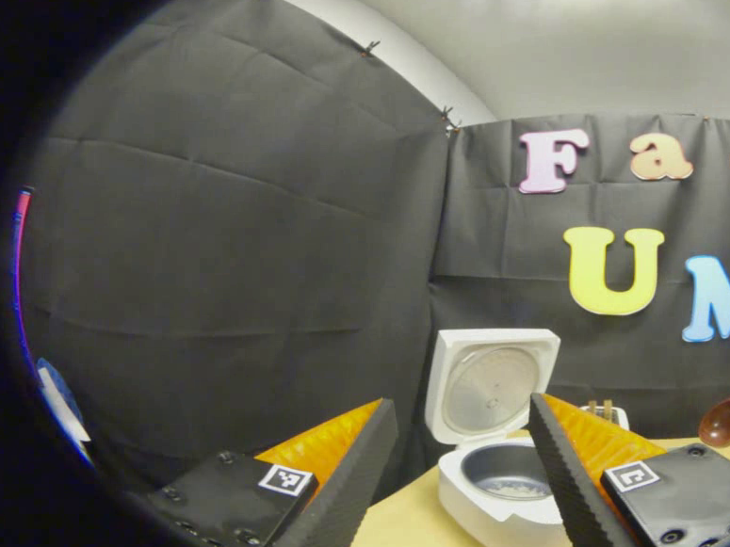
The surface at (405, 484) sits 105.7 cm from the camera.
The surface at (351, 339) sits 94.7 cm from the camera.
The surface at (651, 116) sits 63.6 cm from the camera.
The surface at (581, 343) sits 75.0 cm from the camera.
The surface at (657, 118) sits 61.2 cm from the camera.
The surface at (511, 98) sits 238.0 cm from the camera.
